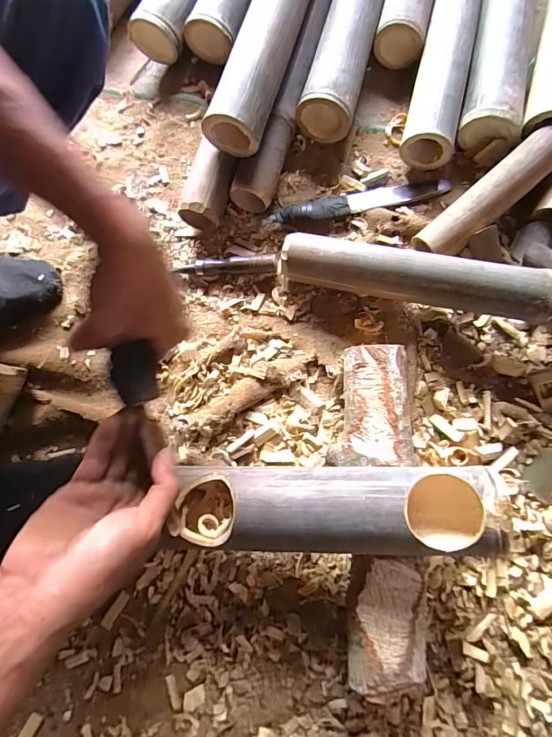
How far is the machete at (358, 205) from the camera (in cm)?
56.8
